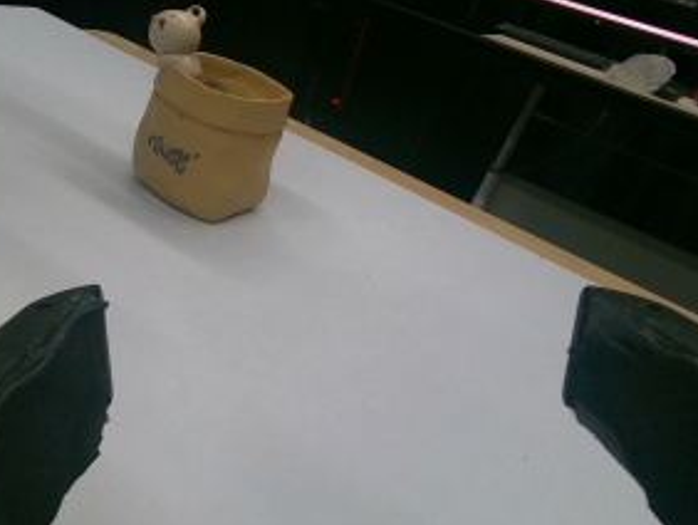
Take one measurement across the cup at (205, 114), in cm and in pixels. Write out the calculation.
True span ≈ 8.0 cm
Edge pixels: (146, 106), (286, 125)
Span in pixels = √((286 − 146)² + (125 − 106)²) = 141 px
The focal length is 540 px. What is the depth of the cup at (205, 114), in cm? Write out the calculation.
Depth = focal length × true span ÷ span in pixels = 540 × 8.0 ÷ 141 = 30.6 cm
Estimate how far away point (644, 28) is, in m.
1.334
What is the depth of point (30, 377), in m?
0.066
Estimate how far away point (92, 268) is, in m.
0.252
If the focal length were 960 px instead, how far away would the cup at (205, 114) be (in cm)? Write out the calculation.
Depth = focal length × true span ÷ span in pixels = 960 × 8.0 ÷ 141 = 54.5 cm
